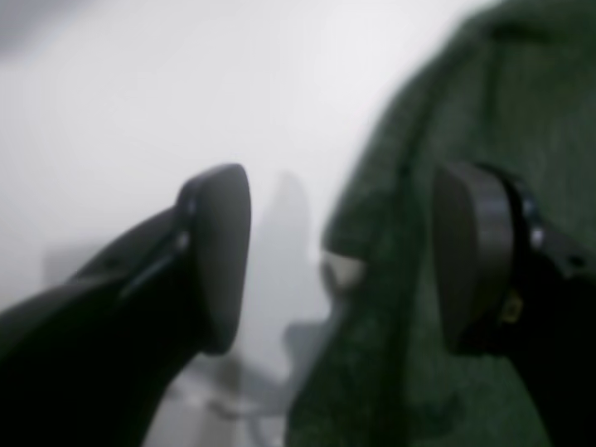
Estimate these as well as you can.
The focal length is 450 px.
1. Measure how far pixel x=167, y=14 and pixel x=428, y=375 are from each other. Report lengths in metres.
0.147
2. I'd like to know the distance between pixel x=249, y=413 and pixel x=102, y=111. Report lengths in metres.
0.109
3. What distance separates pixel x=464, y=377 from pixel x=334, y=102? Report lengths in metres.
0.107
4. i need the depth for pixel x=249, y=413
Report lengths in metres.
0.157
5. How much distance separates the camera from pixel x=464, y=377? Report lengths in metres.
0.156
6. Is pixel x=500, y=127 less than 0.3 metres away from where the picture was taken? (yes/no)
Yes.
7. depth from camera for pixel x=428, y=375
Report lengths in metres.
0.156
